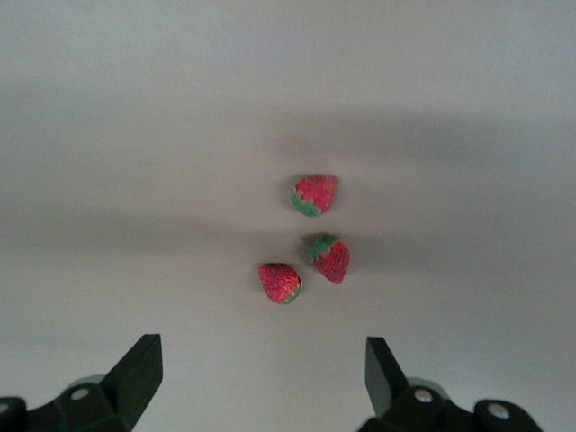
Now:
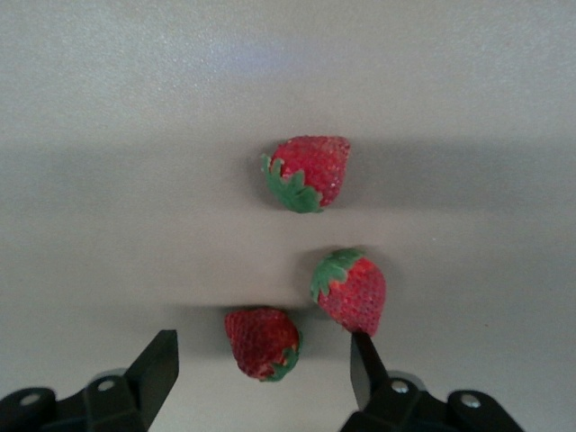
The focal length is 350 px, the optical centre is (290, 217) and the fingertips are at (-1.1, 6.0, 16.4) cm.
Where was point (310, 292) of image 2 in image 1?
[308, 257]
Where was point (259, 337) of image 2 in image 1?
[279, 281]
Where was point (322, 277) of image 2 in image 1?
[316, 250]
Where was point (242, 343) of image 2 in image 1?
[269, 283]
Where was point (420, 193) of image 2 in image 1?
[373, 207]
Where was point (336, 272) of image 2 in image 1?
[324, 248]
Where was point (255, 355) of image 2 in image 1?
[276, 290]
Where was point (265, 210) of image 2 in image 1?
[288, 211]
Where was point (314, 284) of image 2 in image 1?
[311, 253]
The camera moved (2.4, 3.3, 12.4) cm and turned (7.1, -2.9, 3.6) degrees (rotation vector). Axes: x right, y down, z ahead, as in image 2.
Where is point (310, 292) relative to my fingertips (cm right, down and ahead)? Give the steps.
Same point in image 1: (308, 257)
Lens distortion: small
Without the rotation = (308, 257) rotated by (-7.1, 2.9, -3.6) degrees = (330, 300)
Shift in x = 330 - 310 = 20 px
Pixels from centre = 330 - 290 = 40 px
Depth = (focal length * move right - pixels from centre * move ahead) / shift = (350 * 2.4 - 40 * 12.4) / 20 = (840 - 496) / 20 = 344 / 20 = 17.2 cm
Right of the camera = (x - centre x) * depth / focal length = (310 - 290) * 17.2 / 350 = 1.0 cm
Down from the camera = (y - centre y) * depth / focal length = (292 - 217) * 17.2 / 350 = 3.7 cm
From the fingertips = (right, down, depth) - fingertips = (1.0, 3.7, 17.2) - (-1.1, 6.0, 16.4) = (2.1, -2.3, 0.8) cm
Between the fingers? no
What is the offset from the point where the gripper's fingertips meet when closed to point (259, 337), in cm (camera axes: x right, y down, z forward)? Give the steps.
Same point in image 1: (279, 281)
Lens distortion: small
Without the rotation = (279, 281) rotated by (-7.1, 2.9, -3.6) degrees = (302, 327)
Shift in x = 302 - 259 = 43 px
Pixels from centre = 302 - 290 = 12 px
Depth = (focal length * move right - pixels from centre * move ahead) / shift = (350 * 2.4 - 12 * 12.4) / 43 = (840 - 148.8) / 43 = 691.2 / 43 = 16.1 cm
Right of the camera = (x - centre x) * depth / focal length = (259 - 290) * 16.1 / 350 = -1.4 cm
Down from the camera = (y - centre y) * depth / focal length = (337 - 217) * 16.1 / 350 = 5.5 cm
From the fingertips = (right, down, depth) - fingertips = (-1.4, 5.5, 16.1) - (-1.1, 6.0, 16.4) = (-0.3, -0.5, -0.3) cm
Between the fingers? yes
